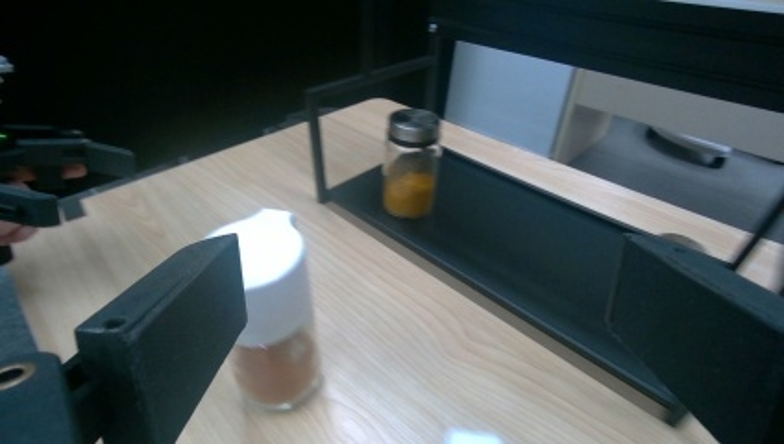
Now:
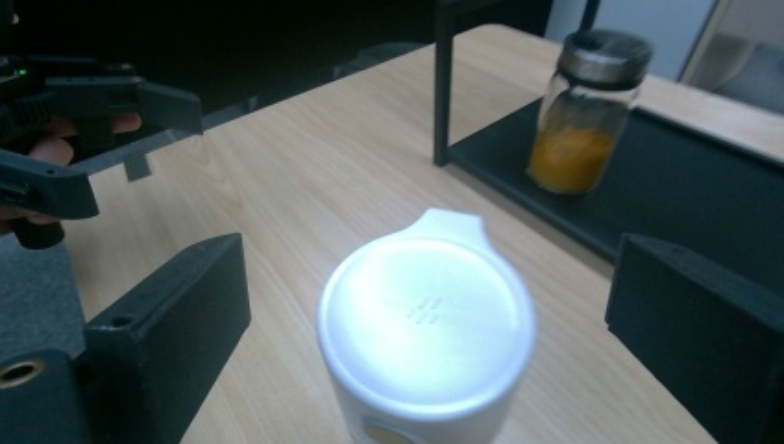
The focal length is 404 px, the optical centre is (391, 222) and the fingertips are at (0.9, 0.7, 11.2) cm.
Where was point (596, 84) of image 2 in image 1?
[410, 143]
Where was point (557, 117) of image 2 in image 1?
[393, 165]
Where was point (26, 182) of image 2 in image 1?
[15, 203]
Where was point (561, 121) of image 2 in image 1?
[395, 167]
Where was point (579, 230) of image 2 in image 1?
[412, 241]
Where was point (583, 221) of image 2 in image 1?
[413, 235]
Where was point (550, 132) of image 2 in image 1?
[390, 175]
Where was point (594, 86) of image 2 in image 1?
[409, 144]
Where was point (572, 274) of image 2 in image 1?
[404, 270]
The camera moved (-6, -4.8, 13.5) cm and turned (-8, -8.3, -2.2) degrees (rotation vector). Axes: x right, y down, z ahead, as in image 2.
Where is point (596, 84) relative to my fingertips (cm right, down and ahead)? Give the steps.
In image 1: (410, 143)
Lens distortion: small
With the camera's turn undone = (410, 143) rotated by (8, 8.3, 2.2) degrees = (476, 82)
Disparity in x = 476 − 596 = -120 px
Pixels from centre = 476 − 391 = 85 px
Depth = (focal length × move right − pixels from centre × move ahead) ÷ disparity = (404 × (-6) − 85 × 13.5) ÷ (-120) = (-2424 − 1147.5) ÷ (-120) = -3571.5 ÷ (-120) = 29.8 cm
Right of the camera = (x − centre x) × depth ÷ focal length = (596 − 391) × 29.8 ÷ 404 = 15.1 cm
Down from the camera = (y − centre y) × depth ÷ focal length = (84 − 222) × 29.8 ÷ 404 = -10.2 cm
From the fingertips = (right, down, depth) − fingertips = (15.1, -10.2, 29.8) − (0.9, 0.7, 11.2) = (14.2, -10.9, 18.6) cm
Between the fingers? no
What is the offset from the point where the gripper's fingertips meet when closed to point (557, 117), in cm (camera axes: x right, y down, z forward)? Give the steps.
In image 1: (393, 165)
Lens distortion: small
With the camera's turn undone = (393, 165) rotated by (8, 8.3, 2.2) degrees = (456, 106)
Disparity in x = 456 − 557 = -101 px
Pixels from centre = 456 − 391 = 65 px
Depth = (focal length × move right − pixels from centre × move ahead) ÷ disparity = (404 × (-6) − 65 × 13.5) ÷ (-101) = (-2424 − 877.5) ÷ (-101) = -3301.5 ÷ (-101) = 32.7 cm
Right of the camera = (x − centre x) × depth ÷ focal length = (557 − 391) × 32.7 ÷ 404 = 13.4 cm
Down from the camera = (y − centre y) × depth ÷ focal length = (117 − 222) × 32.7 ÷ 404 = -8.5 cm
From the fingertips = (right, down, depth) − fingertips = (13.4, -8.5, 32.7) − (0.9, 0.7, 11.2) = (12.5, -9.2, 21.5) cm
Between the fingers? no
